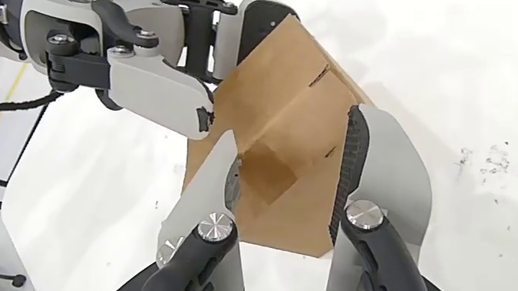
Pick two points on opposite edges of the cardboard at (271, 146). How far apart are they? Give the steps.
True span ≈ 10.3 cm
Endpoints: (248, 242), (302, 26)
Span in the image = √((302 − 248)² + (242 − 26)²) = 223 px
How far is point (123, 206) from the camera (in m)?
0.347
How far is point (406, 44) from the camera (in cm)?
23.5
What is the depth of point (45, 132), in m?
0.516
